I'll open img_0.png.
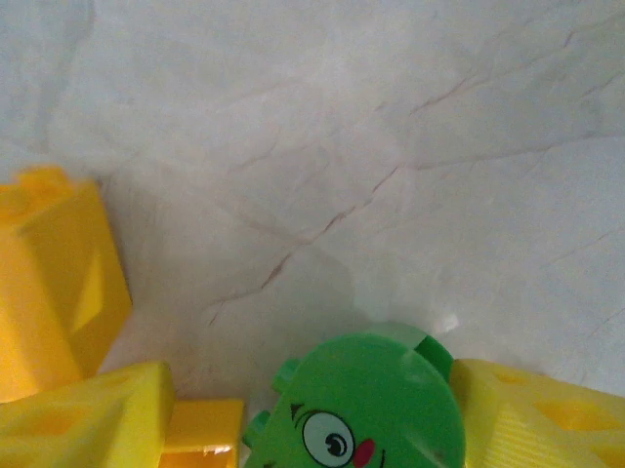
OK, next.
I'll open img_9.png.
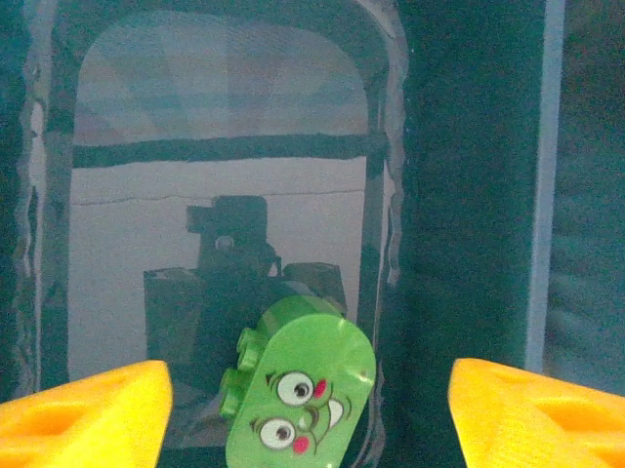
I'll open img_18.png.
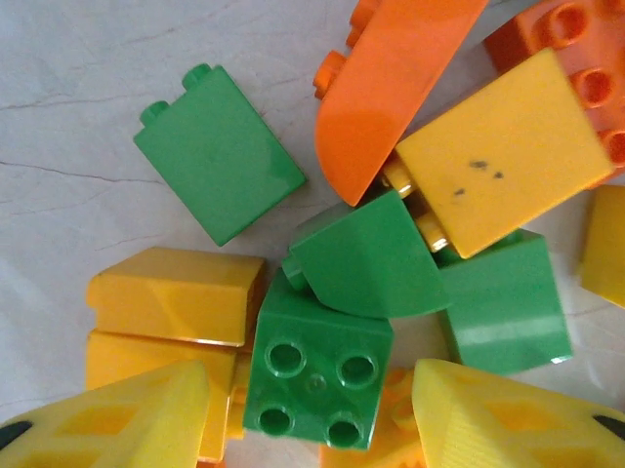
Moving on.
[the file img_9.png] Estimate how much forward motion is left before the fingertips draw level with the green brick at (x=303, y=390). ~1.5 cm
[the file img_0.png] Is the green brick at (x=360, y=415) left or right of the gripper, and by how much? right by 1.1 cm
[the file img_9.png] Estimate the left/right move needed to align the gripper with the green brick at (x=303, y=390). left by 0.2 cm
